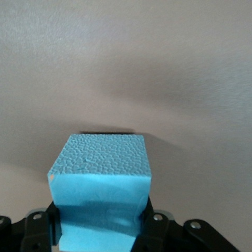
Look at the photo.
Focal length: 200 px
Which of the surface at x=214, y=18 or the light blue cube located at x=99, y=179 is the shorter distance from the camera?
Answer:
light blue cube located at x=99, y=179
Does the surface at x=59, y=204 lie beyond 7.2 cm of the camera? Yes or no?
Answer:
Yes.
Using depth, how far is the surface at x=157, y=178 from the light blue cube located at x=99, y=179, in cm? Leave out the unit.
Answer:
9.5
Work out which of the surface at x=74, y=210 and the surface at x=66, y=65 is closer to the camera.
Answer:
surface at x=74, y=210
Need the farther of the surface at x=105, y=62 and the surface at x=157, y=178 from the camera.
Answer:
surface at x=157, y=178
